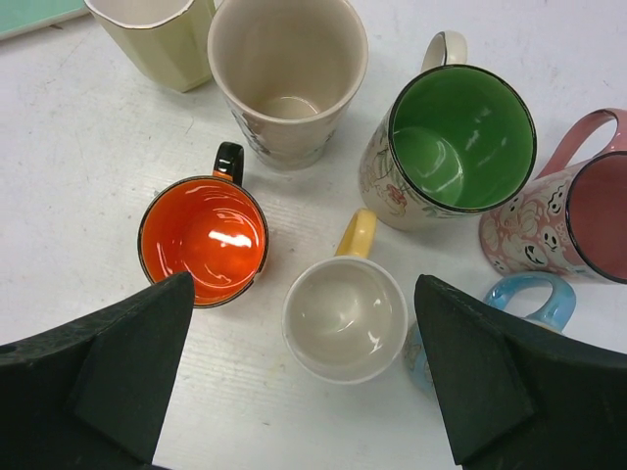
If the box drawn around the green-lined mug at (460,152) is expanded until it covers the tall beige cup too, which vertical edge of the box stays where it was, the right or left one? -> Right
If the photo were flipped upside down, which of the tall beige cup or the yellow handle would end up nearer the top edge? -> The yellow handle
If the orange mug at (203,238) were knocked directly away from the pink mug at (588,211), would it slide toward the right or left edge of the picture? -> Left
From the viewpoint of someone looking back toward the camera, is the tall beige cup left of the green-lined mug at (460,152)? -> No
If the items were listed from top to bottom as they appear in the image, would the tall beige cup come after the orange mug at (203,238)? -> No
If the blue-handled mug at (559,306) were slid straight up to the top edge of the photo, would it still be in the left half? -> No
